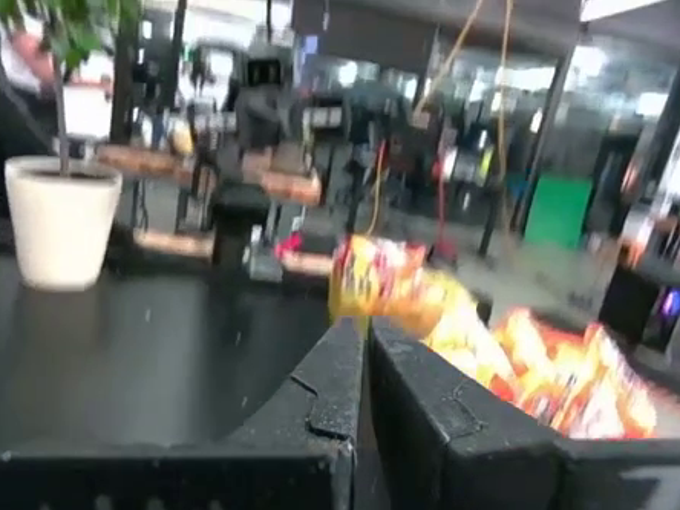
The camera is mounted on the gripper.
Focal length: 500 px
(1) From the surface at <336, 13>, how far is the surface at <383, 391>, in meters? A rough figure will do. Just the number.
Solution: 4.7
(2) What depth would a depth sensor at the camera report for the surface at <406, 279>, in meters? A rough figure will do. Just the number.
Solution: 0.7
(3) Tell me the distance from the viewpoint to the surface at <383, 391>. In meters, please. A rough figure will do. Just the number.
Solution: 0.1
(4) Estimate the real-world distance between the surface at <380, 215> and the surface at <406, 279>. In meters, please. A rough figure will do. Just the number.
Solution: 4.3
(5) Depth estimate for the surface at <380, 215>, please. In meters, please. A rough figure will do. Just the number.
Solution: 4.9
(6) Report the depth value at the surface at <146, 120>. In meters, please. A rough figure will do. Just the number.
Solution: 1.8
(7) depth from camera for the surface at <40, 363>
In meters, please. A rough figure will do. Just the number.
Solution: 0.5
